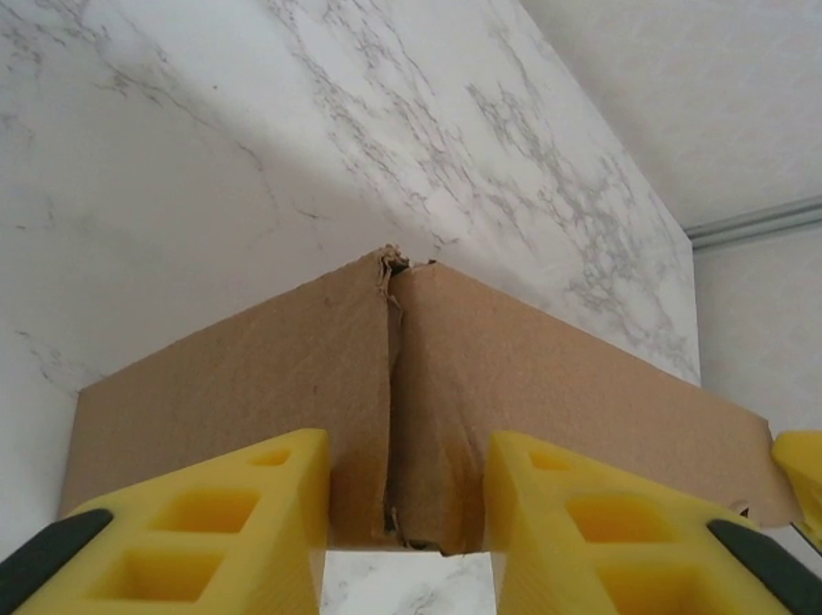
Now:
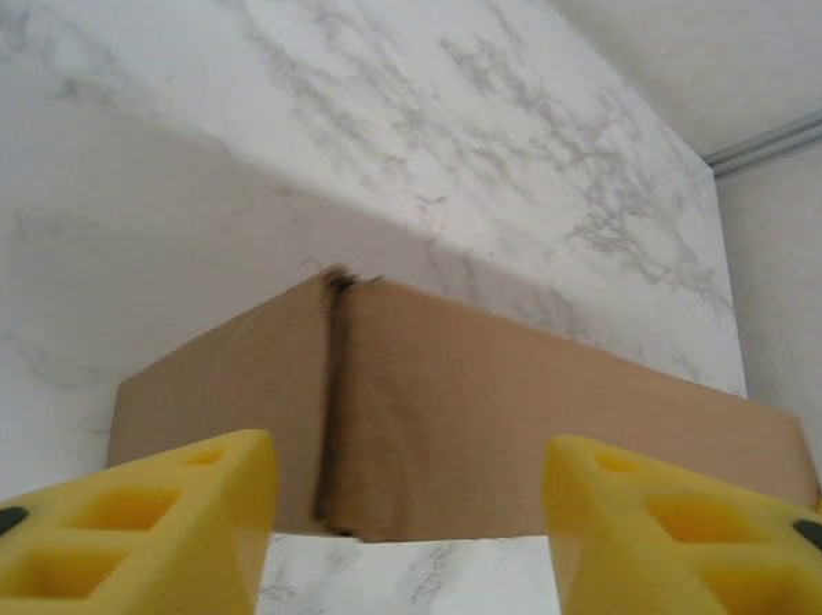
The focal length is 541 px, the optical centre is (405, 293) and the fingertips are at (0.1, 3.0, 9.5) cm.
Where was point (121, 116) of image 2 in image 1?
[165, 117]
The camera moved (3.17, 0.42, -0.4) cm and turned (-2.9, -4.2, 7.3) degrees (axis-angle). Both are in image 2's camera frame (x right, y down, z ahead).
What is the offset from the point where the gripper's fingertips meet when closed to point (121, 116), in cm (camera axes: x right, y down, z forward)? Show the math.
In image 1: (165, 117)
Lens distortion: small
Corrected for the turn = (165, 117) rotated by (2.9, 4.2, -7.3) degrees = (186, 121)
Disparity in x = 186 - 121 = 65 px
Pixels from centre = 186 - 405 = -219 px
Depth = (focal length * move right - pixels from centre * move ahead) / disparity = (541 * 3.17 - (-219) * (-0.4)) / 65 = (1714.97 - 87.6) / 65 = 1627.37 / 65 = 25.0 cm
Right of the camera ≈ -13.3 cm
Down from the camera ≈ -8.3 cm
From the fingertips = (right, down, depth) - fingertips = (-13.3, -8.3, 25.0) - (0.1, 3.0, 9.5) = (-13.4, -11.3, 15.5) cm
Would the fingertips close on that exact spot? no
